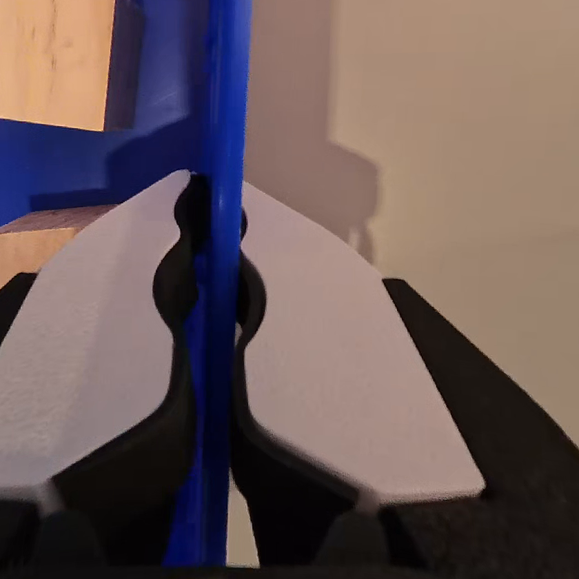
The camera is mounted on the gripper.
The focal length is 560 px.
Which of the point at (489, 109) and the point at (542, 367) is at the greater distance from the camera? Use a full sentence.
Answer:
Out of the point at (489, 109) and the point at (542, 367), the one further from the camera is the point at (542, 367).
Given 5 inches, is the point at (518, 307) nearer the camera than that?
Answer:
no
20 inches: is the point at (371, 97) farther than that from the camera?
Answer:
no
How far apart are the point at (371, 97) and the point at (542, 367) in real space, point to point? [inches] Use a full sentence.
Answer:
Between the point at (371, 97) and the point at (542, 367), the distance is 4.7 inches.
